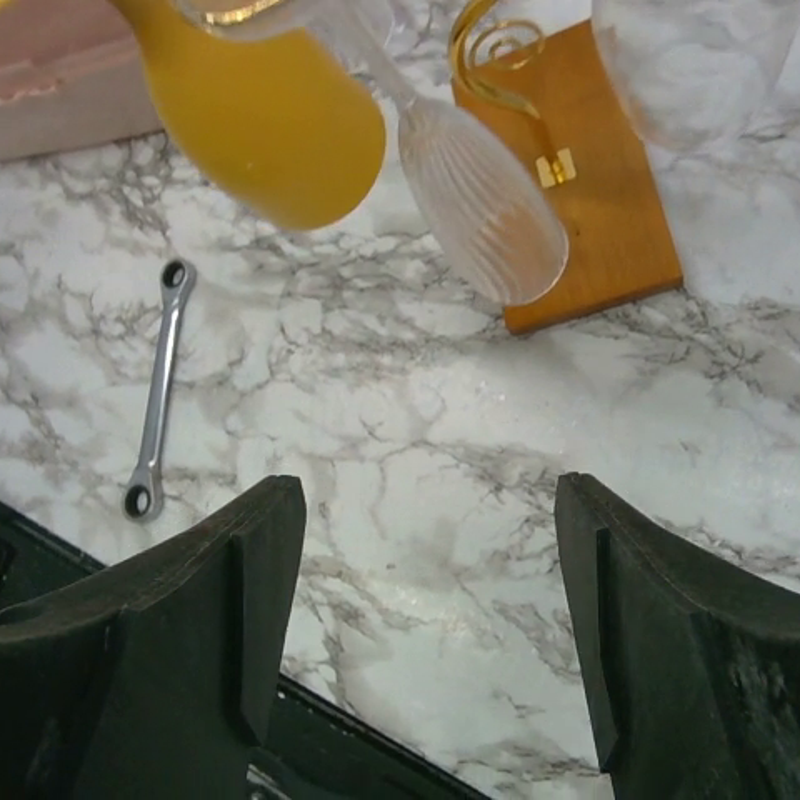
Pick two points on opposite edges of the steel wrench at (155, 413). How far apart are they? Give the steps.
Physical span: about 23.0 cm
Endpoints: (140, 520), (179, 259)
Span in pixels = sqrt((179 - 140)^2 + (520 - 259)^2) = 264 px
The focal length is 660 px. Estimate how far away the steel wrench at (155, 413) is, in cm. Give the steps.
Distance = focal length * physical span / span in pixels = 660 * 23.0 / 264 = 57.5 cm
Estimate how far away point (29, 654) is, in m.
0.054
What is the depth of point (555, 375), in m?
0.455
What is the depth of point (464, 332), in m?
0.484
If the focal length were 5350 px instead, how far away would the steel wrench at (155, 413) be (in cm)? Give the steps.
Distance = focal length * physical span / span in pixels = 5350 * 23.0 / 264 = 466.1 cm
